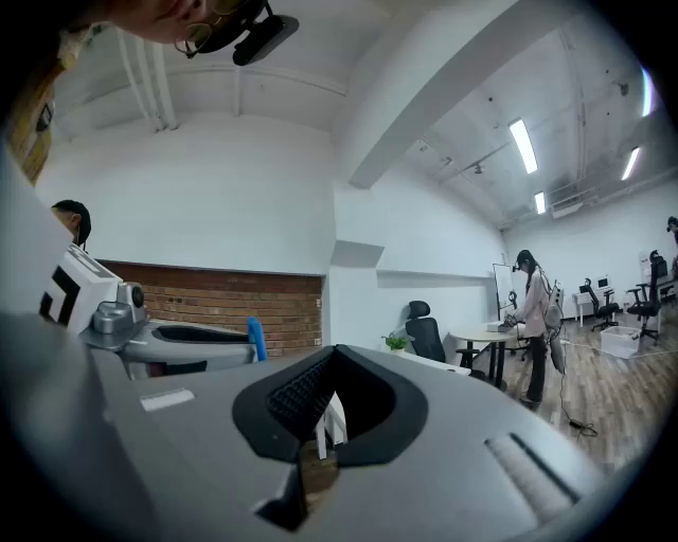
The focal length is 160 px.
What is the distance between the camera and the point at (x=249, y=345)? Report lengths in meters.

0.1m

Find which of the point at (x=441, y=287) and the point at (x=271, y=337) lies farther from the camera.

the point at (x=441, y=287)

quick check: the point at (x=479, y=187) or the point at (x=484, y=287) closer to cam?

the point at (x=479, y=187)

I wonder if the point at (x=273, y=136) is further away from the camera than the point at (x=470, y=321). Yes or no?

no

Let me check the distance from the point at (x=441, y=287) to the point at (x=484, y=287). Report lengths in meters.

1.7m

